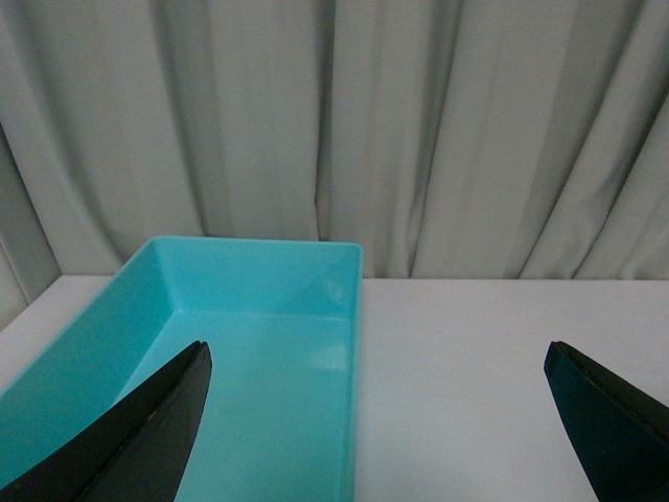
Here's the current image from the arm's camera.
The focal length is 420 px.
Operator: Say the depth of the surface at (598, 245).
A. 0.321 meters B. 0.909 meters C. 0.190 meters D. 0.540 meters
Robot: D
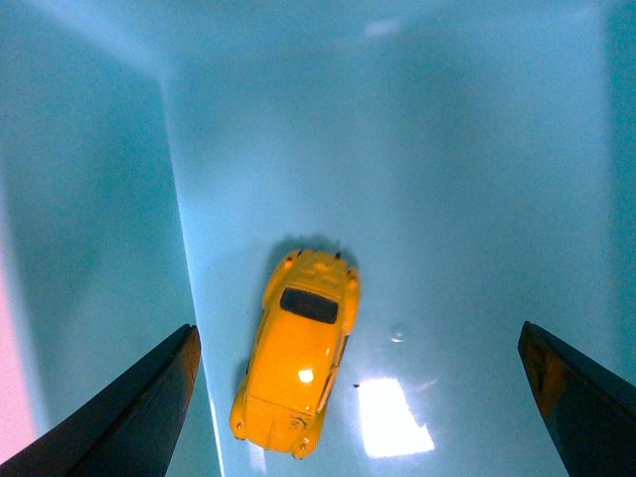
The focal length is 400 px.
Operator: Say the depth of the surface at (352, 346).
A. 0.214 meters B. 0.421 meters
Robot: A
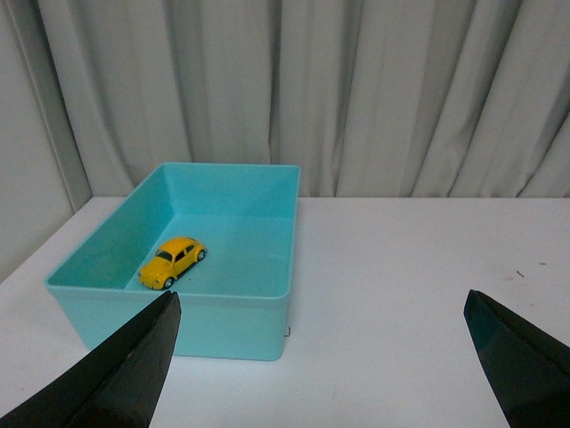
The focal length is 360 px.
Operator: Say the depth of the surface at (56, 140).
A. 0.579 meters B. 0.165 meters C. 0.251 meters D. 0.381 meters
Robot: A
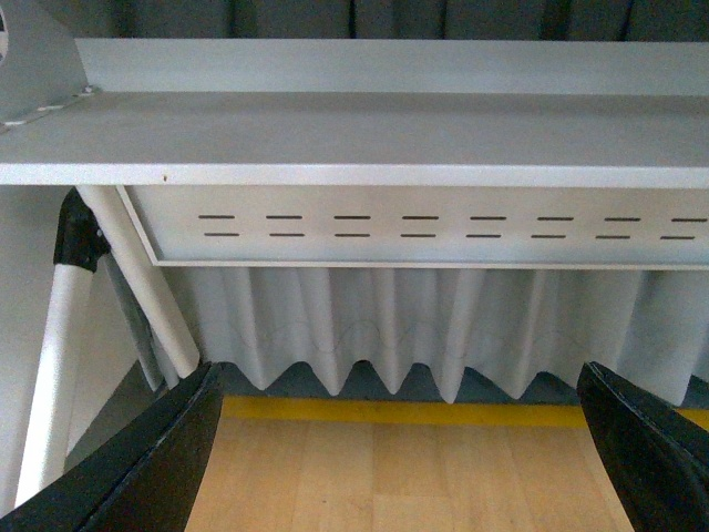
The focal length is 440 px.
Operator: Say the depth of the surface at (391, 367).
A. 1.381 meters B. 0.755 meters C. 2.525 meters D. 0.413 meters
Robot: B
